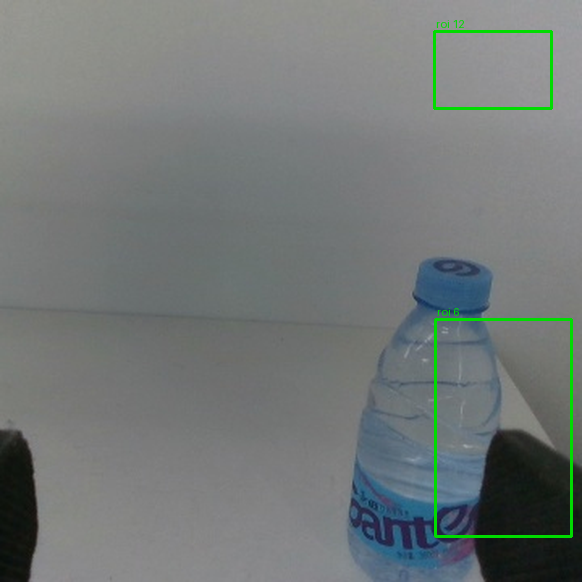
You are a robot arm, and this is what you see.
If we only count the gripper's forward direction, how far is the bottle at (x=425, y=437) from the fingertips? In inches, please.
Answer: Close to 7.3 inches.
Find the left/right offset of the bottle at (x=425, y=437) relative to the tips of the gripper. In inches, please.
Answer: Estimate: 3.4 inches to the right.
